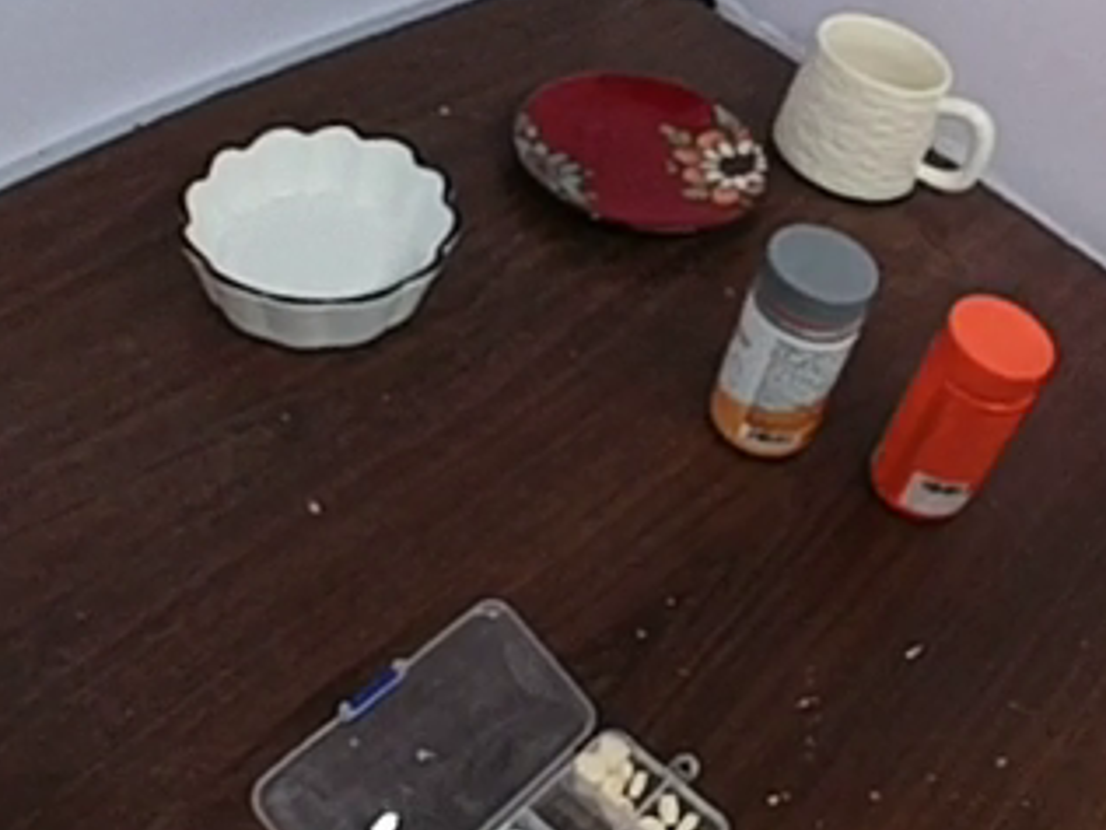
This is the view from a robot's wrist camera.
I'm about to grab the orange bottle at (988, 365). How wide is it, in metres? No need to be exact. 0.05
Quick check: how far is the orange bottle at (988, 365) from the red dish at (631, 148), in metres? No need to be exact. 0.31
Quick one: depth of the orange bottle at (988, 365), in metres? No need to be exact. 0.50
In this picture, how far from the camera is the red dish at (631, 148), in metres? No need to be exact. 0.71
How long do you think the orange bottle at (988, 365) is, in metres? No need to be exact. 0.11
